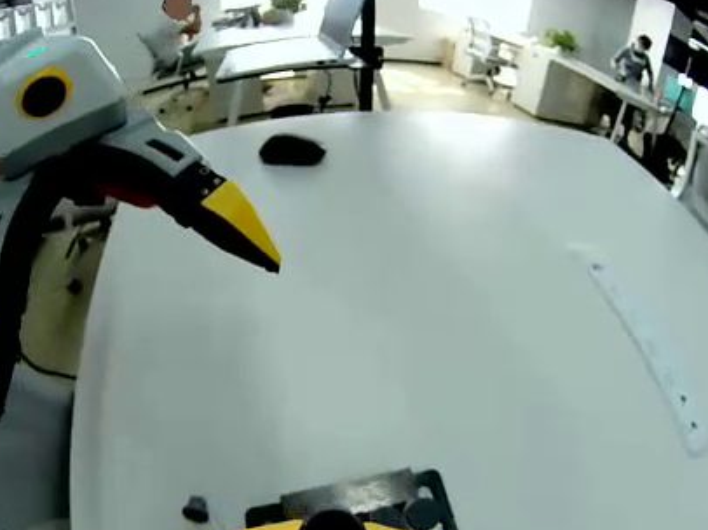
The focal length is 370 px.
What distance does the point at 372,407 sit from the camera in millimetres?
264

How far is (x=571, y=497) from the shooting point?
21.2 centimetres

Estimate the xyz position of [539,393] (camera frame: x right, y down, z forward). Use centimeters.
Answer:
(16.5, 10.2, 28.0)

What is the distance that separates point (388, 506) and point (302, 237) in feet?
0.976

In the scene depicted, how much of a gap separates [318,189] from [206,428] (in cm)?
33.0

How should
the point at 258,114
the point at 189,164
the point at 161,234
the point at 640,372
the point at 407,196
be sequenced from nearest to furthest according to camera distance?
the point at 189,164, the point at 640,372, the point at 161,234, the point at 407,196, the point at 258,114

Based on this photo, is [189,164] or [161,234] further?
[161,234]

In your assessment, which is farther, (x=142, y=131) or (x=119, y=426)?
(x=119, y=426)

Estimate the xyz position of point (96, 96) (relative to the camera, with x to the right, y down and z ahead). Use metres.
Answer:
(-0.124, -0.095, 0.142)

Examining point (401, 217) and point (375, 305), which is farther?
point (401, 217)

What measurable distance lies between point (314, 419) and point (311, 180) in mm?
334

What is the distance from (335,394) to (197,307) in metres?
0.157

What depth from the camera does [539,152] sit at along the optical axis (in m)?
0.666

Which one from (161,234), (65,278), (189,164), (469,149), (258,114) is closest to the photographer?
(189,164)

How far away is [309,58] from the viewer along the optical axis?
2.212 ft

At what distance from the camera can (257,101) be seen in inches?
98.79

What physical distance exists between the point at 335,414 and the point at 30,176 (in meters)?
0.259

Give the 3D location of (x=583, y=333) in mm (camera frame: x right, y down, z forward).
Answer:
(244, 58, 334)

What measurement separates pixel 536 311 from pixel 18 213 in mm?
425

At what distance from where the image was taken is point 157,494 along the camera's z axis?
197mm

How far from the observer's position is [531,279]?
0.384 meters

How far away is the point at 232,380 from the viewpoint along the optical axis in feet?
0.891

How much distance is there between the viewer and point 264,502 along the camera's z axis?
0.669ft
